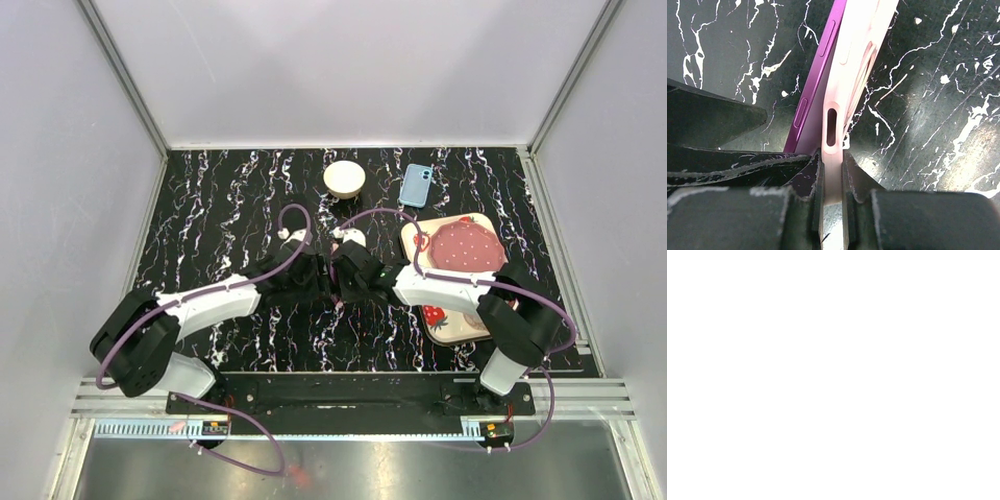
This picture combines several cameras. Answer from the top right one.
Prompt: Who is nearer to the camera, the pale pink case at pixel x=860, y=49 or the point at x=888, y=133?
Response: The pale pink case at pixel x=860, y=49.

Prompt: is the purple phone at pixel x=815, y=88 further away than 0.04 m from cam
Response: Yep.

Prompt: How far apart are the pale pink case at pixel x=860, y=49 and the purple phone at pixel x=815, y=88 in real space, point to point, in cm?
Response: 3.0 cm.

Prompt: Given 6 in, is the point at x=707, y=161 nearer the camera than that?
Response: Yep.

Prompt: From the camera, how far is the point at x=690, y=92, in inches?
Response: 4.7 in.

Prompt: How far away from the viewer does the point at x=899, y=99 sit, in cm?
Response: 16.7 cm.

